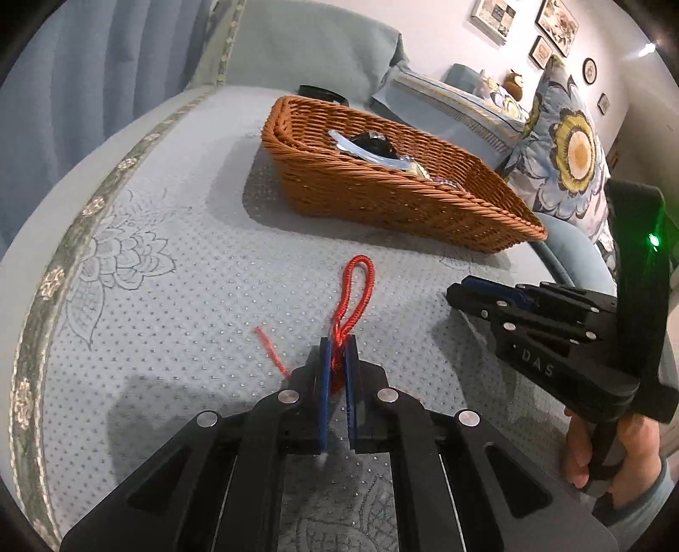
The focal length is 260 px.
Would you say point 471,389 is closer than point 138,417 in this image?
No

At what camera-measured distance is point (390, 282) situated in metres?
0.176

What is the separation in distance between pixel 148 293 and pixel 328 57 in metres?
1.103

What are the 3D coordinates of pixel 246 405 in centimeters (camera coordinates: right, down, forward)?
(-4.0, 5.4, 9.8)

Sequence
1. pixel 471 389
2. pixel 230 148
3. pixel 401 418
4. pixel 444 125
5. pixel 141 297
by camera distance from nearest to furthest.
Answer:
pixel 401 418 < pixel 141 297 < pixel 471 389 < pixel 230 148 < pixel 444 125

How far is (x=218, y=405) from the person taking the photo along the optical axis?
94 mm

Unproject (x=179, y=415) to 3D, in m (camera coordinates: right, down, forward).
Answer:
(-0.068, 0.057, 0.084)

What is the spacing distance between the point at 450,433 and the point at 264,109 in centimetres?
56.5

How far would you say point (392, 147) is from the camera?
223 mm

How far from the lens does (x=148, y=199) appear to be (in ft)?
0.540

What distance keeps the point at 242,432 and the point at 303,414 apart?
0.75 inches

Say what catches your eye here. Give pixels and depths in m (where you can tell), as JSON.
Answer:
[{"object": "red cord bracelet", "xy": [355, 293]}, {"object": "wicker basket", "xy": [382, 200], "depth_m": 0.179}]

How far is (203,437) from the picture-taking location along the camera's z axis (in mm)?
52

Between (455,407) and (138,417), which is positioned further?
(455,407)

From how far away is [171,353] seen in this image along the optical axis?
0.101 metres

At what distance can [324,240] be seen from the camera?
0.606ft

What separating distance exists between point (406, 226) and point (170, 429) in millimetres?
215

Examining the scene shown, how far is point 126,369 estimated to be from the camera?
86mm
